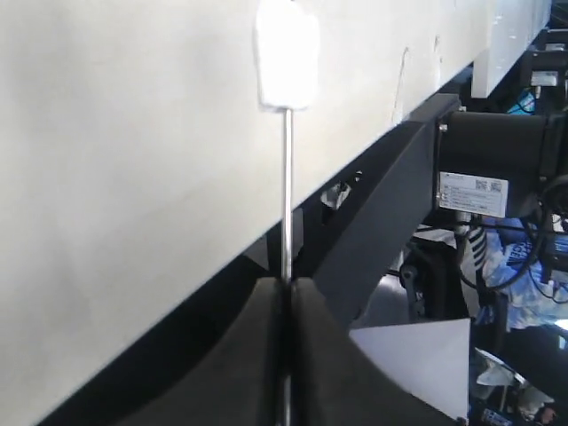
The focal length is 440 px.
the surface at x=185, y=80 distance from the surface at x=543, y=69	132.0 cm
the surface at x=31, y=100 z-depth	12.3 cm
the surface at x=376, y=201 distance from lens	38.5 cm
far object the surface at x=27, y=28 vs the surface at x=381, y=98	the surface at x=381, y=98
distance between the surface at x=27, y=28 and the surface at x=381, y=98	27.2 cm
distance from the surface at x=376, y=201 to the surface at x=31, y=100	30.5 cm
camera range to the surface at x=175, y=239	17.5 cm
